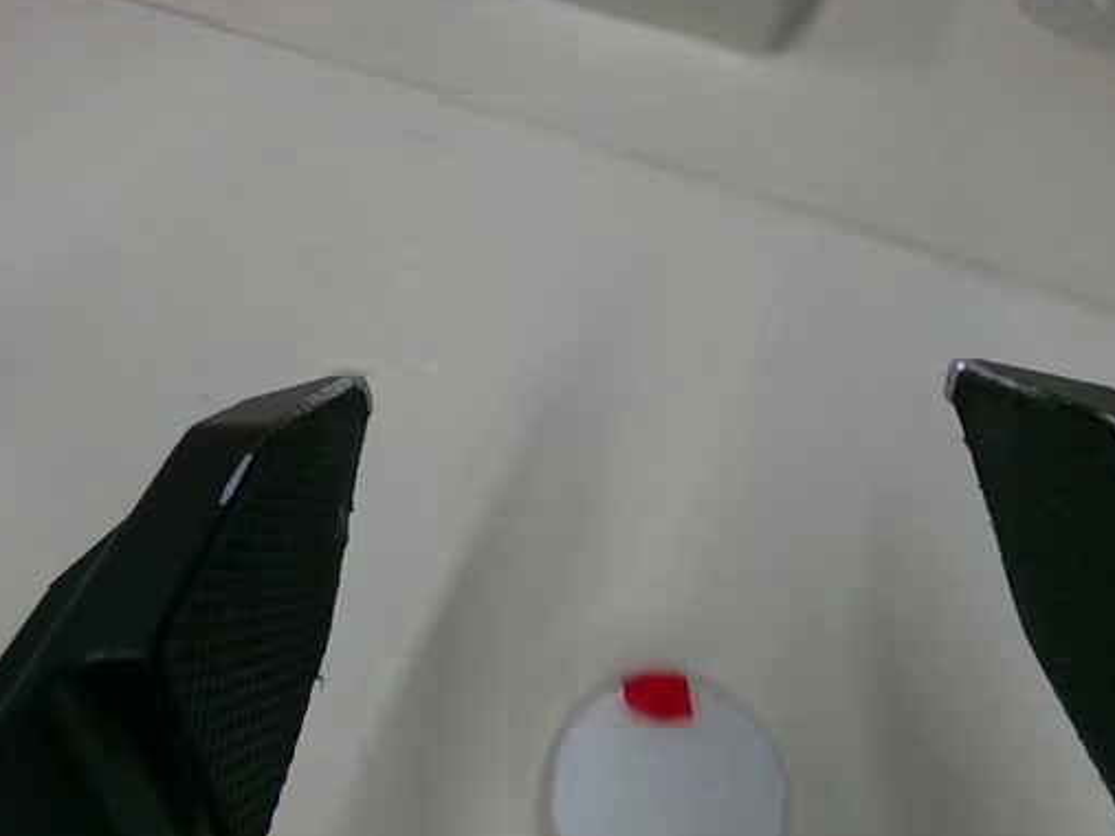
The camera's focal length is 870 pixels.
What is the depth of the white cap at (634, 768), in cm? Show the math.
Real span ≈ 3.8 cm
Edges: (546, 768), (784, 768)
Span in the image = 784 - 546 = 238 px
Distance = focal length · real span / span in the image = 870 · 3.8 / 238 = 13.9 cm
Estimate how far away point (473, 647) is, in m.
0.15
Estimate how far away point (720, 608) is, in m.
0.16
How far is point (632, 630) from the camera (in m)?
0.16
